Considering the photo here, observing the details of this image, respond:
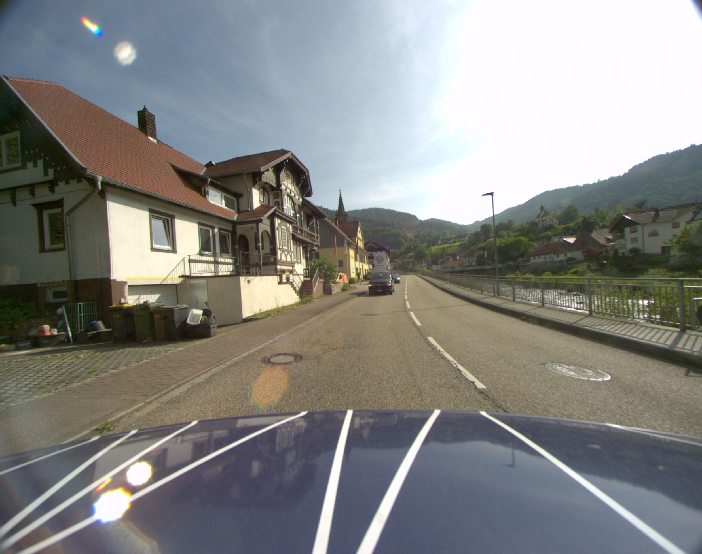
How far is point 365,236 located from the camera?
59951mm

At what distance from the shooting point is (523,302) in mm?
12247

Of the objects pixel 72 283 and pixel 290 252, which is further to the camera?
pixel 290 252

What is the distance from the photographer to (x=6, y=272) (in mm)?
8747

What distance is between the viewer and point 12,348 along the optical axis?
7087 millimetres

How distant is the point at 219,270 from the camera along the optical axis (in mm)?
12742

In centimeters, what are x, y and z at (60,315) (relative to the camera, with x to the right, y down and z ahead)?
(-915, 123, 808)

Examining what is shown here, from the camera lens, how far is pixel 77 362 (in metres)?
5.81

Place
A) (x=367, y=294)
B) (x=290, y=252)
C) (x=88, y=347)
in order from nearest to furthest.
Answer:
(x=88, y=347), (x=290, y=252), (x=367, y=294)

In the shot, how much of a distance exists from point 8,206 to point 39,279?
2.85 meters

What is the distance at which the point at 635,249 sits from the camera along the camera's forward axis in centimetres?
6008

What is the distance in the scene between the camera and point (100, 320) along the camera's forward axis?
313 inches

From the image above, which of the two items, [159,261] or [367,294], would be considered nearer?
[159,261]

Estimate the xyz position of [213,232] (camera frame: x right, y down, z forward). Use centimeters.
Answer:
(-671, -218, 1255)

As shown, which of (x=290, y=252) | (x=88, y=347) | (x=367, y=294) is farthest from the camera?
(x=367, y=294)

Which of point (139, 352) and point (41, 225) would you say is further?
point (41, 225)

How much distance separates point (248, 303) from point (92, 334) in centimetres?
461

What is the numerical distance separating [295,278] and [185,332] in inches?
441

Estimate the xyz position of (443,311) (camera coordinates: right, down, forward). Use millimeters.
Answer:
(4551, 1695, 12667)

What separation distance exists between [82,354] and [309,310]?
772 cm

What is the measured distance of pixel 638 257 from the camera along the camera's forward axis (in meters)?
60.0

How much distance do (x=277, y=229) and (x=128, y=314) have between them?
9.41 metres

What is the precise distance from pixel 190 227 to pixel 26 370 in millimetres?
7121
